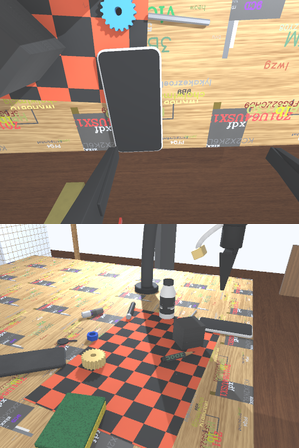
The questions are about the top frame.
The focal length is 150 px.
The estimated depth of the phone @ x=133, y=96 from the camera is 18.8 cm.
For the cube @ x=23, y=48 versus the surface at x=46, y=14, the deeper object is the surface at x=46, y=14.
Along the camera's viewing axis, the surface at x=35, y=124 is 21.8 cm out.
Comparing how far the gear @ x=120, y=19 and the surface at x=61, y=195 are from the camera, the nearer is the gear @ x=120, y=19.
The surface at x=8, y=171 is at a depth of 163.1 cm.
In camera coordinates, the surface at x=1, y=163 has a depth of 157.1 cm.
